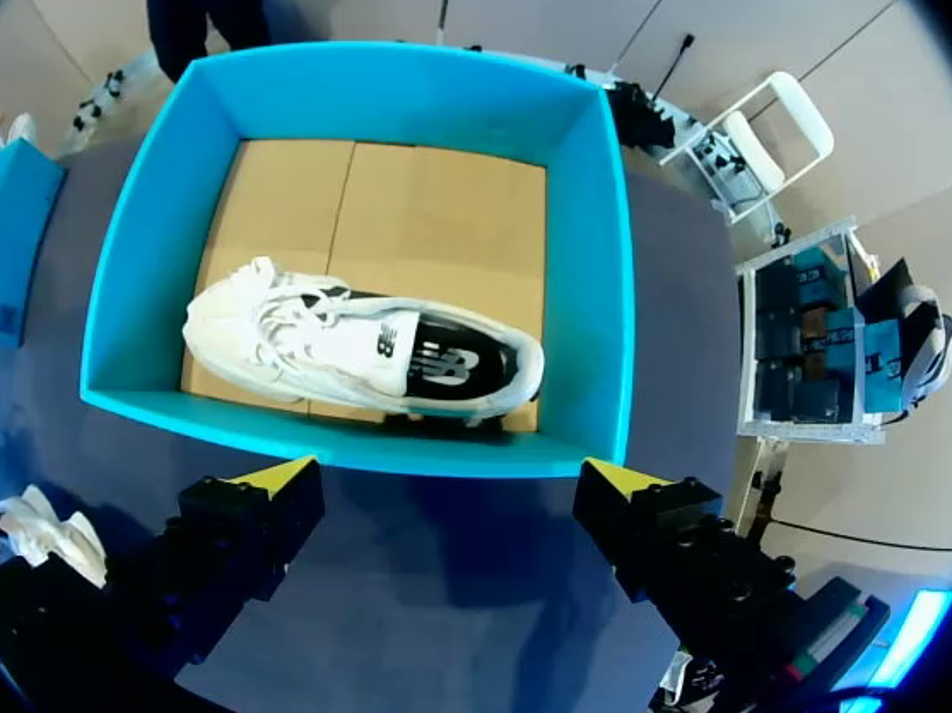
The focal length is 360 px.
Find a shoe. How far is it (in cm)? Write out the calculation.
Position in the image: (287, 335)
Endpoints: (348, 404), (376, 297)
Size in the image = √((376 − 348)² + (404 − 297)²) = 111 px
Physical size ≈ 7.0 cm
Distance from the camera = focal length × physical size ÷ size in the image = 360 × 7.0 ÷ 111 = 22.7 cm
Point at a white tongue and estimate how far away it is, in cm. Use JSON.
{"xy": [364, 347], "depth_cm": 21.7}
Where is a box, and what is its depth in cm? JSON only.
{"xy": [371, 93], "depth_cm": 26.7}
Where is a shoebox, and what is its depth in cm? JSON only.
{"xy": [436, 122], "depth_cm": 30.8}
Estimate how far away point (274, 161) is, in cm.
32.4
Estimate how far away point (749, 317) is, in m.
1.184
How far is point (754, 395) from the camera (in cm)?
111.9
